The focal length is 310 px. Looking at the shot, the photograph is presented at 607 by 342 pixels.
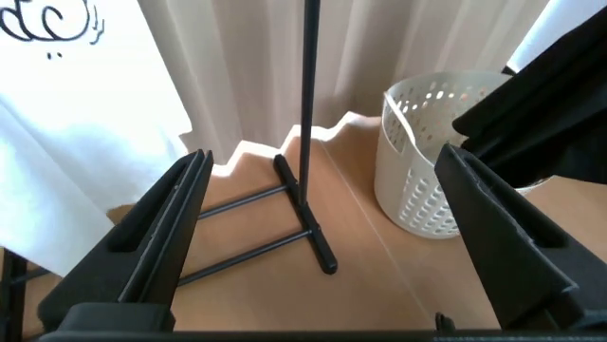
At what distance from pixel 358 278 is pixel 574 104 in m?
0.60

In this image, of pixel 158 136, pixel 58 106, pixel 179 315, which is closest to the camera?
pixel 58 106

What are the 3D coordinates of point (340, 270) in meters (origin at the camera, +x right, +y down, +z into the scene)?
(0.115, 0.272, 0.848)

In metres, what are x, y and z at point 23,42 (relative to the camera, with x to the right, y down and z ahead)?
(-0.292, -0.136, 0.330)

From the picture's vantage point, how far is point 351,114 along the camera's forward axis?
1.12 metres

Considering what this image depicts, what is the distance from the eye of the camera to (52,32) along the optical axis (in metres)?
0.35

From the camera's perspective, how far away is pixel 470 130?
1.982ft

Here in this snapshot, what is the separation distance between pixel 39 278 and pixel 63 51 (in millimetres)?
763

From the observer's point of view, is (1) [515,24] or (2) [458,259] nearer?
(2) [458,259]

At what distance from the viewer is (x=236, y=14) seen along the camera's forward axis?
0.68 m

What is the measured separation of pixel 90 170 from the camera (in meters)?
0.48

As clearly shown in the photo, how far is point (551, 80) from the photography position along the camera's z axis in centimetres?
47.5

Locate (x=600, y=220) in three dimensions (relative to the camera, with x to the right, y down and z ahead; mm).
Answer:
(932, 157, 948)

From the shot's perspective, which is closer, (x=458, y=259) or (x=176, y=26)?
(x=176, y=26)

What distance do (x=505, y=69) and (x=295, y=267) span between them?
3.879ft

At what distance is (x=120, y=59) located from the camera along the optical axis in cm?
45.2

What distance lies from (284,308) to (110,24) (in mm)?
699

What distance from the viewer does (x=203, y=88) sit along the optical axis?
76.4cm

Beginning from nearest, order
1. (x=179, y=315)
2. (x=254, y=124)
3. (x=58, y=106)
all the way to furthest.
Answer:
(x=58, y=106), (x=179, y=315), (x=254, y=124)

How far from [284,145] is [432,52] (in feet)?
1.90

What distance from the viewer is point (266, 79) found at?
2.660 ft

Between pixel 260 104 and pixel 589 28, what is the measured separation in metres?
0.69

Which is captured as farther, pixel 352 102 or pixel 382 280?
pixel 352 102
